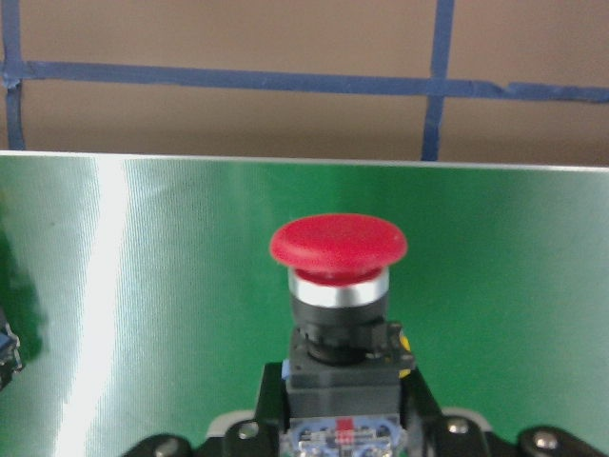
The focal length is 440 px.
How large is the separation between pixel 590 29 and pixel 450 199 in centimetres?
15.0

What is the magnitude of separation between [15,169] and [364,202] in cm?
15.5

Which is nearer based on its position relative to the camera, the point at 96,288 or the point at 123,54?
the point at 96,288

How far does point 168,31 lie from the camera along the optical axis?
248mm

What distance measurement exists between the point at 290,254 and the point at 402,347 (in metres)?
0.049

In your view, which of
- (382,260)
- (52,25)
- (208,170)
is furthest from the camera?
(52,25)

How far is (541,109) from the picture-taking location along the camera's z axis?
260 millimetres

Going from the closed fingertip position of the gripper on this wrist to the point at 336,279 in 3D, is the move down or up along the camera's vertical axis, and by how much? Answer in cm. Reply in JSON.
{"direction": "up", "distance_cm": 4.2}

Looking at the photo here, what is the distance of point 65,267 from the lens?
0.664 ft

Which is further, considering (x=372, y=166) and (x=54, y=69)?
(x=54, y=69)

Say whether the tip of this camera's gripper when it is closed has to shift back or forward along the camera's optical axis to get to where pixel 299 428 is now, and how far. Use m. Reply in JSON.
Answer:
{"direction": "back", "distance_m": 0.022}

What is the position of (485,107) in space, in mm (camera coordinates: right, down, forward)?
(105, -71, 259)

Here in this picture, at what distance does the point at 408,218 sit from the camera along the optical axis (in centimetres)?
20.2

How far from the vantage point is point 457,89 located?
0.257 metres

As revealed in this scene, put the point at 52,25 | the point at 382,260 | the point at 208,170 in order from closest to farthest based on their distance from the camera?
the point at 382,260 → the point at 208,170 → the point at 52,25

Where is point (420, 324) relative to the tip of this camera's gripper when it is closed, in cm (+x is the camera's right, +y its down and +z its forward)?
(4.2, -1.2, 5.0)

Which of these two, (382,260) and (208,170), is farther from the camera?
(208,170)

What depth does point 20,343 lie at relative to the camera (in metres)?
0.208

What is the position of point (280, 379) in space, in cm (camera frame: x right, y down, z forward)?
(-0.8, 4.9, 14.3)

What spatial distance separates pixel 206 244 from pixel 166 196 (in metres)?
0.028

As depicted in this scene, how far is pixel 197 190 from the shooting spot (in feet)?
0.649

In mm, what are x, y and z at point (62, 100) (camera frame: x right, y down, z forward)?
(-140, -74, 254)

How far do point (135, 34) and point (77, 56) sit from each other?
0.036 meters

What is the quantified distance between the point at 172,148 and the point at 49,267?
0.313 feet

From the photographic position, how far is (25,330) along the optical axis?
0.207 metres

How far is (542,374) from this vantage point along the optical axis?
0.214 metres

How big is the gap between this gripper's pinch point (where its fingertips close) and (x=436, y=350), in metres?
0.072
